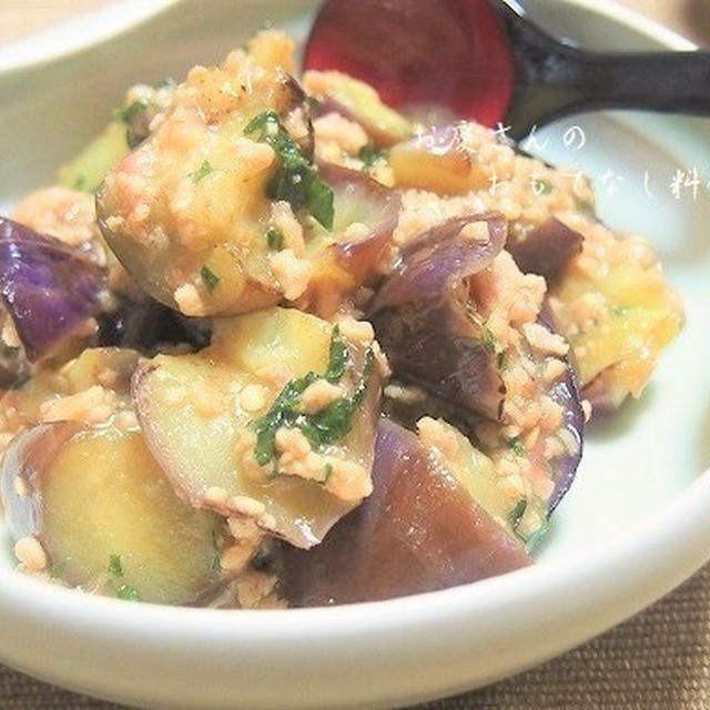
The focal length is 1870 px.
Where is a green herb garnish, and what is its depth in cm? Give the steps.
Position in the image: (317, 421)
Opposite edges: (255, 457), (373, 353)
Apparent span = √((373 − 255)² + (457 − 353)²) = 157 px
True span ≈ 2.3 cm
Depth = focal length × true span ÷ apparent span = 1870 × 2.3 ÷ 157 = 27.4 cm
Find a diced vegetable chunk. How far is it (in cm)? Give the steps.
Position in the image: (402, 535)
Opposite edges: (284, 579), (479, 506)
Apparent span = √((479 − 284)² + (579 − 506)²) = 208 px
True span ≈ 3.1 cm
Depth = focal length × true span ÷ apparent span = 1870 × 3.1 ÷ 208 = 27.9 cm
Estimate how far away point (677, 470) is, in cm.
32.5
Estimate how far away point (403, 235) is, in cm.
31.7
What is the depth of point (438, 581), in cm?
27.8
